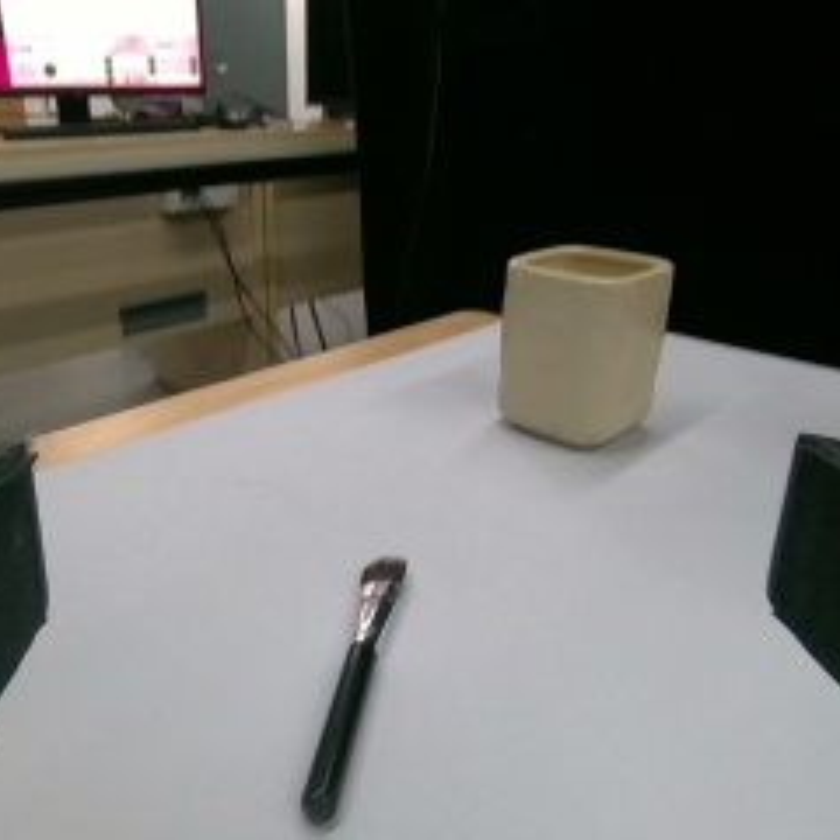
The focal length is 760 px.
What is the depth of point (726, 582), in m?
0.342
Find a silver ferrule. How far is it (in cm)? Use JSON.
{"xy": [379, 593], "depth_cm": 32.8}
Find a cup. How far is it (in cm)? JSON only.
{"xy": [586, 306], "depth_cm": 43.2}
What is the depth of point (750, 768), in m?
0.249
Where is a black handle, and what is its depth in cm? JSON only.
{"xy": [334, 754], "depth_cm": 24.7}
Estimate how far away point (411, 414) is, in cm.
53.0
